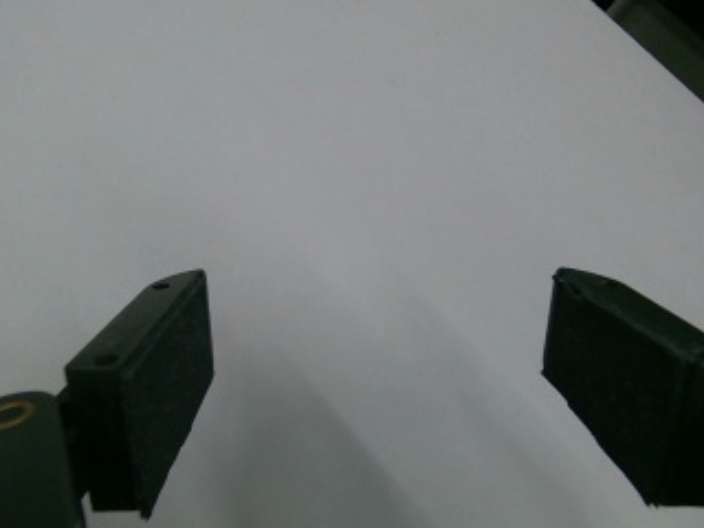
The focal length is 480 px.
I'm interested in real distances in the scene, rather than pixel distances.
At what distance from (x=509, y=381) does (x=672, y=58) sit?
5.597 feet

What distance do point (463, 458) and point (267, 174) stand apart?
0.111 meters

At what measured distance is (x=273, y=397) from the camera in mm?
130

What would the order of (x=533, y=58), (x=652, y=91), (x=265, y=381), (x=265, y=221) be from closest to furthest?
(x=265, y=381) → (x=265, y=221) → (x=533, y=58) → (x=652, y=91)

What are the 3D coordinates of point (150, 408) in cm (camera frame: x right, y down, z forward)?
(-2.9, 2.1, 6.8)

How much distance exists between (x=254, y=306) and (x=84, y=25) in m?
0.120

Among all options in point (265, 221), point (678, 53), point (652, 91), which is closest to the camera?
point (265, 221)

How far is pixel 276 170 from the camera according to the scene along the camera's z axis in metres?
0.168

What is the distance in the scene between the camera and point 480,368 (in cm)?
16.3

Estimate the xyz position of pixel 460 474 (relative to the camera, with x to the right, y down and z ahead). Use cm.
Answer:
(3.2, 6.2, 14.2)

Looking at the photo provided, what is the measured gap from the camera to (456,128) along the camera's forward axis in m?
0.222

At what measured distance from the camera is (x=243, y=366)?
5.14 inches

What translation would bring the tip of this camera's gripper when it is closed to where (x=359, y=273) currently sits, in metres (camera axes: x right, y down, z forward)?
(-0.003, -0.003, 0.048)

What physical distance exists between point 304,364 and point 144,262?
0.054m

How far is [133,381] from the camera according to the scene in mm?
63

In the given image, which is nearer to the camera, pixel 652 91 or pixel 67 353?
pixel 67 353

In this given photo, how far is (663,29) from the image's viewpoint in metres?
1.423

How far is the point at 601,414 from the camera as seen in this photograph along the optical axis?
0.083 metres

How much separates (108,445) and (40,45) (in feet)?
0.492

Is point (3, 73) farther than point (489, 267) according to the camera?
No

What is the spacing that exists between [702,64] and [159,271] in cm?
178.2

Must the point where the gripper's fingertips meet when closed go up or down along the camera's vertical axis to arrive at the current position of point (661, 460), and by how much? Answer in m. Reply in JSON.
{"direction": "down", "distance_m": 0.022}

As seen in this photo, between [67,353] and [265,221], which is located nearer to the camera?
[67,353]

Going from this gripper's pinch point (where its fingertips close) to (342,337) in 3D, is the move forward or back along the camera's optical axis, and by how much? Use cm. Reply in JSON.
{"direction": "forward", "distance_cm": 3.4}

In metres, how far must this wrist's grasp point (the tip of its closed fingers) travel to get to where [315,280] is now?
0.044

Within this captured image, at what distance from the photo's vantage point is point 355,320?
0.499 feet

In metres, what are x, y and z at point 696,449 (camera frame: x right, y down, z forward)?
(0.049, 0.026, 0.069)
